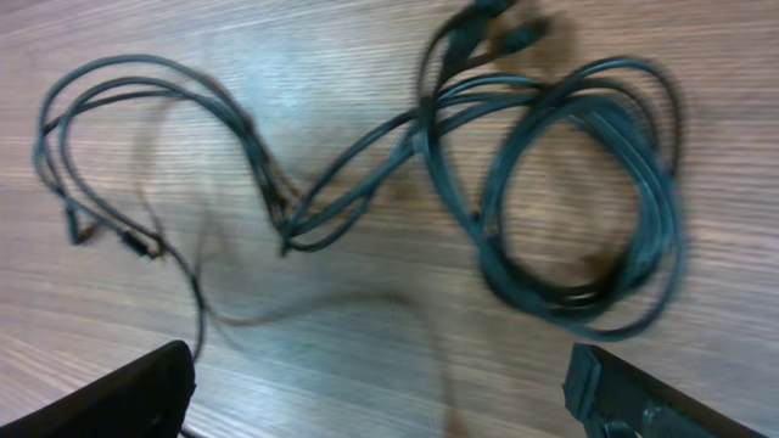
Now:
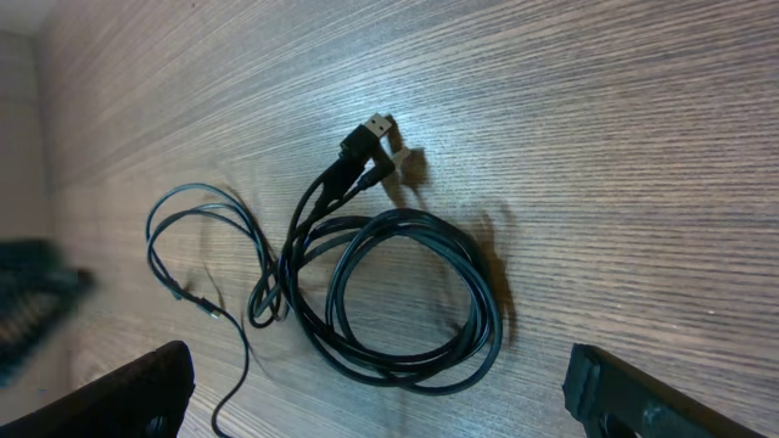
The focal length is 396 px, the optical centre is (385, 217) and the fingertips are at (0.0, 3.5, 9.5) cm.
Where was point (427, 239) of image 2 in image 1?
[606, 124]
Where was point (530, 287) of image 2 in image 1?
[721, 204]
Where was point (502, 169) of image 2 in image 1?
[700, 50]
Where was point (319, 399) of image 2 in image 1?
[330, 374]
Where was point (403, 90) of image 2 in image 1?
out of view
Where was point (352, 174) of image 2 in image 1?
[481, 32]
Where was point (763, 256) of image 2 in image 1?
out of view
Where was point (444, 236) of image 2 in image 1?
[628, 124]
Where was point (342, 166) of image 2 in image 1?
[482, 11]
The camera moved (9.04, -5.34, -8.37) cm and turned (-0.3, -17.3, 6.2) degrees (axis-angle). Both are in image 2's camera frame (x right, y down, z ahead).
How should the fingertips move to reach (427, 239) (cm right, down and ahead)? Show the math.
Match in image 1: (606, 124)
Lens distortion: small
With the camera's turn undone = (606, 124) rotated by (0.3, 17.3, -6.2) degrees = (786, 60)
Parallax in x = 786 - 427 = 359 px
Pixels from centre = 786 - 385 = 401 px
Depth = (focal length * move right - pixels from centre * move ahead) / parallax = (396 * 9.04 - 401 * (-8.37)) / 359 = (3579.84 - (-3356.37)) / 359 = 6936.21 / 359 = 19.3 cm
Right of the camera = (x - centre x) * depth / focal length = (427 - 385) * 19.3 / 396 = 2.0 cm
Down from the camera = (y - centre y) * depth / focal length = (239 - 217) * 19.3 / 396 = 1.1 cm
From the fingertips = (right, down, depth) - fingertips = (2.0, 1.1, 19.3) - (0.0, 3.5, 9.5) = (2.0, -2.4, 9.8) cm
Is that point where the fingertips would close? no
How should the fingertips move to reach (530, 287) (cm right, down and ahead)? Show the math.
Match in image 1: (721, 204)
Lens distortion: small
With the camera's turn undone = (721, 204) rotated by (0.3, 17.3, -6.2) degrees = (1004, 136)
Parallax in x = 1004 - 530 = 474 px
Pixels from centre = 1004 - 385 = 619 px
Depth = (focal length * move right - pixels from centre * move ahead) / parallax = (396 * 9.04 - 619 * (-8.37)) / 474 = (3579.84 - (-5181.03)) / 474 = 8760.87 / 474 = 18.5 cm
Right of the camera = (x - centre x) * depth / focal length = (530 - 385) * 18.5 / 396 = 6.8 cm
Down from the camera = (y - centre y) * depth / focal length = (287 - 217) * 18.5 / 396 = 3.3 cm
From the fingertips = (right, down, depth) - fingertips = (6.8, 3.3, 18.5) - (0.0, 3.5, 9.5) = (6.8, -0.2, 9.0) cm
Is that point where the fingertips would close? no
